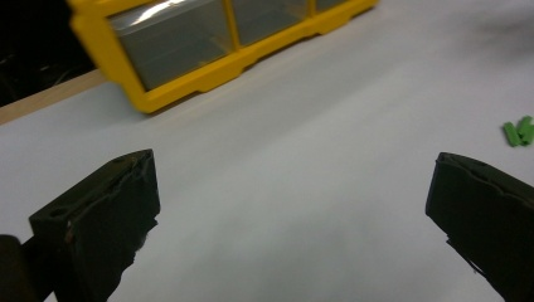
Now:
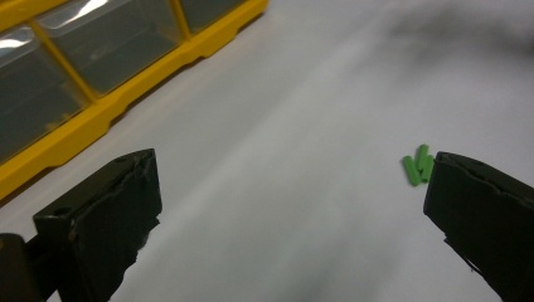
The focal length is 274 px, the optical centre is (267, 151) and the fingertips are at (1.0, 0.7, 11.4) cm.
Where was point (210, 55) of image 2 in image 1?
[325, 34]
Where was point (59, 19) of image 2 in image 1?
out of view
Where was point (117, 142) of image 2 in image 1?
[246, 84]
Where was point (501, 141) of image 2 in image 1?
out of view
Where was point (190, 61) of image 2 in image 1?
[309, 34]
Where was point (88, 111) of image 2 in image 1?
[231, 56]
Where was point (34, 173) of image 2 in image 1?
[187, 92]
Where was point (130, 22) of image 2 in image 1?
out of view
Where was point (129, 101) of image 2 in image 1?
[259, 55]
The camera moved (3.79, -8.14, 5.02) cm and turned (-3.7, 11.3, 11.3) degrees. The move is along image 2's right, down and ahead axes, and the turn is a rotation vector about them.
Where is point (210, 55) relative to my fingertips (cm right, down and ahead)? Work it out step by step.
In image 1: (325, 34)
Lens distortion: small
Corrected for the turn = (325, 34) rotated by (3.7, -11.3, -11.3) degrees = (245, 10)
Disparity in y = 10 - 55 = -45 px
Pixels from centre = 10 - 151 = -141 px
Depth = (focal length × move down - pixels from centre × move ahead) / disparity = (274 × (-8.14) - (-141) × 5.02) / (-45) = (-2230.36 - (-707.82)) / (-45) = -1522.54 / (-45) = 33.8 cm
Right of the camera = (x - centre x) × depth / focal length = (210 - 267) × 33.8 / 274 = -7.0 cm
Down from the camera = (y - centre y) × depth / focal length = (55 - 151) × 33.8 / 274 = -11.8 cm
Offset = (right, down, depth) - fingertips = (-7.0, -11.8, 33.8) - (1.0, 0.7, 11.4) = (-8.0, -12.5, 22.4) cm
Between the fingers? no
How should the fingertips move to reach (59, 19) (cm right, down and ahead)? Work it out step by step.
In image 1: out of view, so can't triangulate
Estimated depth ≈ 20.4 cm
Right of the camera = (x - centre x) × depth / focal length = (59 - 267) × 20.4 / 274 = -15.5 cm
Down from the camera = (y - centre y) × depth / focal length = (19 - 151) × 20.4 / 274 = -9.8 cm
Offset = (right, down, depth) - fingertips = (-15.5, -9.8, 20.4) - (1.0, 0.7, 11.4) = (-16.5, -10.5, 9.0) cm
Between the fingers? no
